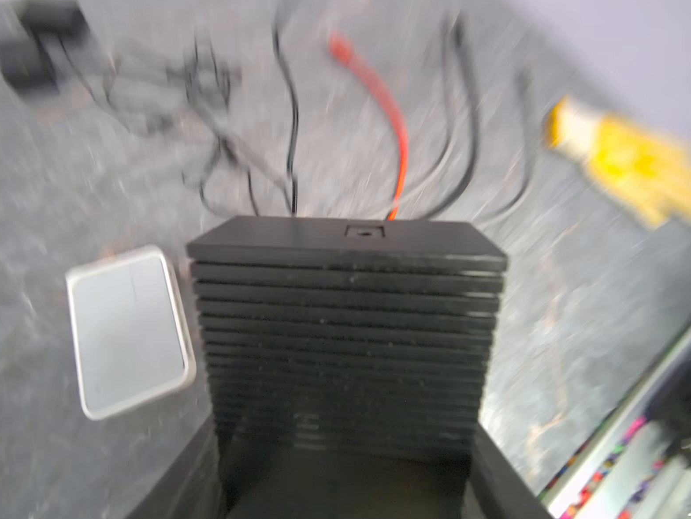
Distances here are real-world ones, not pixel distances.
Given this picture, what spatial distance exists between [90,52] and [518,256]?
522 mm

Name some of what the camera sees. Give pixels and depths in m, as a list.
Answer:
- switch (128, 330): 0.215 m

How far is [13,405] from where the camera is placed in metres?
0.204

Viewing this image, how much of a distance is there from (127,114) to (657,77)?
0.735 m

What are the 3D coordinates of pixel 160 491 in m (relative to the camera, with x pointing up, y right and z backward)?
(-0.045, -0.039, -0.061)

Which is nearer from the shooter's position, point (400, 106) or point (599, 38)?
point (400, 106)

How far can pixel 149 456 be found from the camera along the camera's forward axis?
20.9 centimetres

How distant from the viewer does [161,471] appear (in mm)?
208

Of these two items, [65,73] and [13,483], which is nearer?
[13,483]

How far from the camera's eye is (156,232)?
0.266 meters

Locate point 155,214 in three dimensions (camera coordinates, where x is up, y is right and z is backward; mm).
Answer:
(40, -179, -272)

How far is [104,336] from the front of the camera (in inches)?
8.29

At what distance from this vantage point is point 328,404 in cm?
6.6

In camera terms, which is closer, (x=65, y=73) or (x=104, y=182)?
(x=104, y=182)

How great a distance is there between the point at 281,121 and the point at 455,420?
338 millimetres

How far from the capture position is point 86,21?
0.328 m

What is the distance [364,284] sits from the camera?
0.057 metres

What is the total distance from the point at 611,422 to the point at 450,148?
297 millimetres
